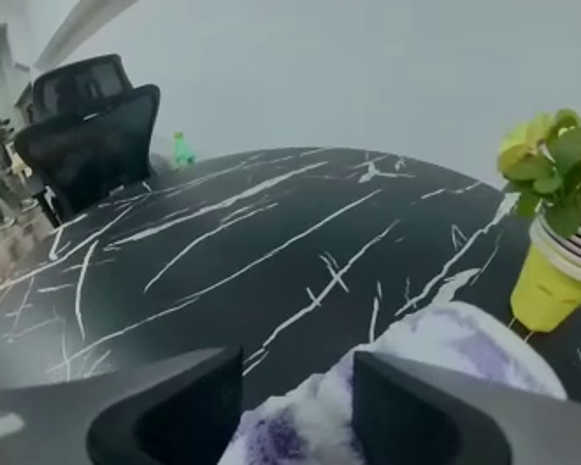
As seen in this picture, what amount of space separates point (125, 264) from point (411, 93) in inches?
28.79

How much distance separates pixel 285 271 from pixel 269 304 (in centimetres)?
4.3

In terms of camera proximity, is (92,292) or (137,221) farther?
(137,221)

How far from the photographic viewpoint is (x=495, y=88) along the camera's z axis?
48.6 centimetres

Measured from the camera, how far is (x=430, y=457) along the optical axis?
0.164ft

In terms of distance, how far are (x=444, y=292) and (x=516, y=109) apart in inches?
23.43

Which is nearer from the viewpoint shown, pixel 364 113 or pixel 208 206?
pixel 208 206

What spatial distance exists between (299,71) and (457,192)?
0.636 m

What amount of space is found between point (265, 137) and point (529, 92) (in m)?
0.842

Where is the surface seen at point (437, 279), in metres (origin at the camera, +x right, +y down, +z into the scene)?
(0.140, 0.046, 0.231)

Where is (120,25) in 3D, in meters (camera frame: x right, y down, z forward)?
(-0.932, -1.106, 1.066)

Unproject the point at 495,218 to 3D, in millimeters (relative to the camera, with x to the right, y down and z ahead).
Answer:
(271, -17, 296)

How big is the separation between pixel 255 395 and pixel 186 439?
119 millimetres

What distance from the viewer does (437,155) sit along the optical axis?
0.661 meters

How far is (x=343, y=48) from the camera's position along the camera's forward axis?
637 millimetres

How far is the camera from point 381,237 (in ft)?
0.950

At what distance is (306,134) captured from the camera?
866 millimetres

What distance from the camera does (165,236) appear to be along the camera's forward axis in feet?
1.094

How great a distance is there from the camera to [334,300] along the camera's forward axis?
22.8 centimetres

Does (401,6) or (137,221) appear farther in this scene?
(401,6)

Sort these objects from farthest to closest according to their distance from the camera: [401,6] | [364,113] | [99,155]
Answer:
1. [99,155]
2. [364,113]
3. [401,6]

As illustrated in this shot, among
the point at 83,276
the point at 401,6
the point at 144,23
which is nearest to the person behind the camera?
the point at 83,276

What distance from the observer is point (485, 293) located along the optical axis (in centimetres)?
20.9
